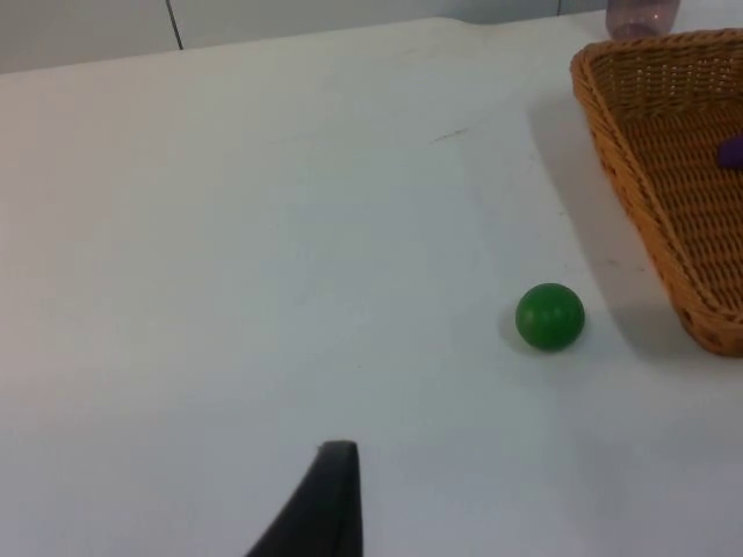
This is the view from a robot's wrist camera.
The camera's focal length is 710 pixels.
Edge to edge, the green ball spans 4.4 cm.
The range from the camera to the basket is 61.1 cm.
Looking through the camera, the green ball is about 45.0 cm away.
